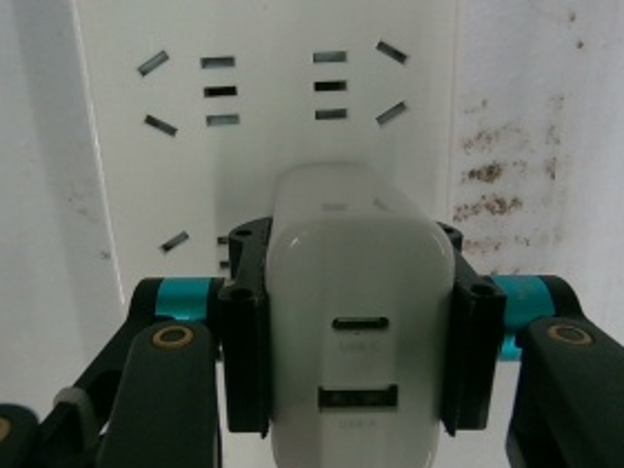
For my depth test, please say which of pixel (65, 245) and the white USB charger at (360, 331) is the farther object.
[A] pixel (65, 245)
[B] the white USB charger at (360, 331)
[A] pixel (65, 245)
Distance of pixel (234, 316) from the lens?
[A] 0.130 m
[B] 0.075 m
[B] 0.075 m
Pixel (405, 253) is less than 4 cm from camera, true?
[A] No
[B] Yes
[A] No
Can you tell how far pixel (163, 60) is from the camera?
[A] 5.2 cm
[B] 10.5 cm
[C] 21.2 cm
[B] 10.5 cm
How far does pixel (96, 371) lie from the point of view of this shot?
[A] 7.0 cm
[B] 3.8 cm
[A] 7.0 cm
